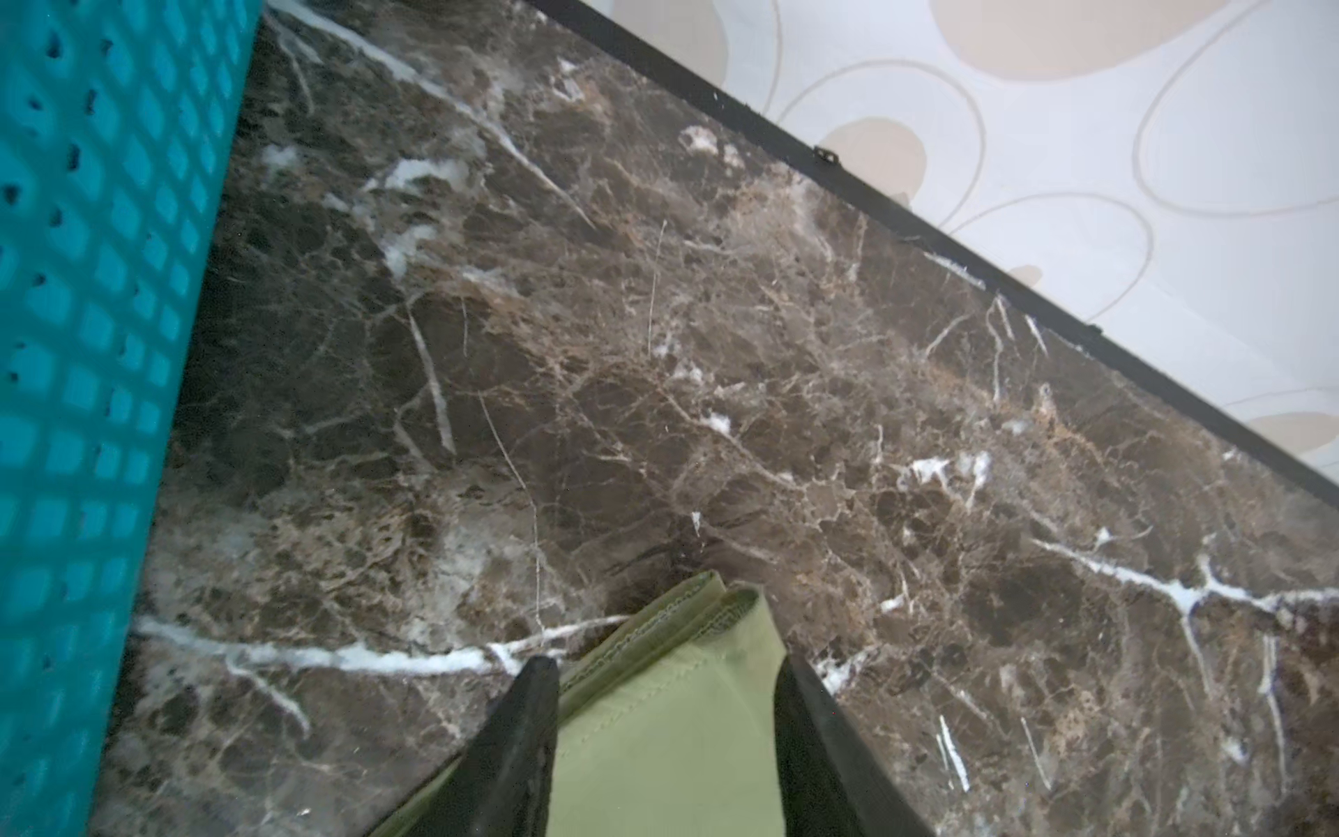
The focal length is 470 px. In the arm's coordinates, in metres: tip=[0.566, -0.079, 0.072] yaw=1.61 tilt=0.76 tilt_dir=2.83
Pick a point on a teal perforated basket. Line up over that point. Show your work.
Teal perforated basket: pixel (123, 77)
Spot straight below the gripper: (604, 638)
Gap right in the picture ≈ -0.101 m
Gap up in the picture ≈ 0.102 m
Picture right, in the arm's axes = (cos(yaw), sin(yaw)) = (cos(1.61), sin(1.61)) = (-0.039, 0.999)
Picture up, in the arm's axes = (-sin(yaw), cos(yaw)) = (-0.999, -0.039)
Move = gap right * picture right + gap up * picture up = -0.101 * (-0.039, 0.999) + 0.102 * (-0.999, -0.039) = (-0.098, -0.105) m
Target = tip + move = (0.566, -0.079) + (-0.098, -0.105) = (0.468, -0.184) m
Length of the move = sqrt((-0.098)^2 + (-0.105)^2) = 0.144 m
Lined up already (within 0.02 m)? 0.144 >= 0.02, so no
